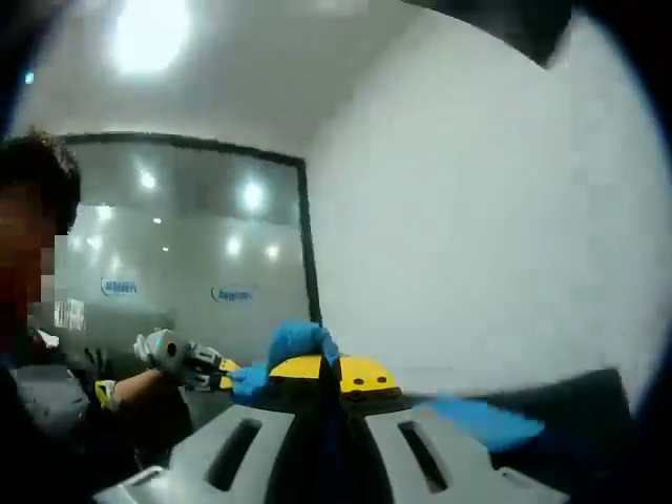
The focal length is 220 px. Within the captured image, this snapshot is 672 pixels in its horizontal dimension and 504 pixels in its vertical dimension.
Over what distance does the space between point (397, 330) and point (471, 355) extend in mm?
305

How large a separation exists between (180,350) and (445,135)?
2.973ft

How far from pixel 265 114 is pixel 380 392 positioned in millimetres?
1531

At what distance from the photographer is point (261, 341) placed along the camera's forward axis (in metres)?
1.018

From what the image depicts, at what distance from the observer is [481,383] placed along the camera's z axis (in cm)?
45.4

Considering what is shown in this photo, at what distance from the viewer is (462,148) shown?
0.563 m

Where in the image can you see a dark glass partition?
[189,263]

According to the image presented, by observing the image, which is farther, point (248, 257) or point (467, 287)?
point (248, 257)

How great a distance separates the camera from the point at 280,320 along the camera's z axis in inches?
43.90

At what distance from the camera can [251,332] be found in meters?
1.010

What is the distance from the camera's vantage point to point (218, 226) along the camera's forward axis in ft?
3.638

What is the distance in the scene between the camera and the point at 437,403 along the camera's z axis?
1.551 ft

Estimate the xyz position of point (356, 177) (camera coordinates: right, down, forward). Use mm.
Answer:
(103, -350, 1026)

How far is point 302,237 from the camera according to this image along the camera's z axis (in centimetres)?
137.5

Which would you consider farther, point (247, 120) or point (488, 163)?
point (247, 120)

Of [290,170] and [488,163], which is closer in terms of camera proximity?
[488,163]

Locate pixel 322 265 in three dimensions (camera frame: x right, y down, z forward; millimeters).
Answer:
(-67, 80, 1227)

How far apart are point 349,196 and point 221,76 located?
3.440ft
